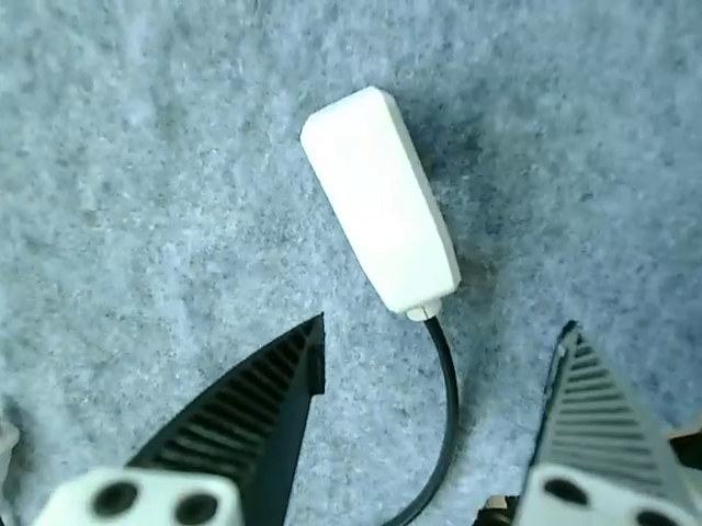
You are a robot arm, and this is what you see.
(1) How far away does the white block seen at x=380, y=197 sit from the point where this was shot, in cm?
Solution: 10.7 cm
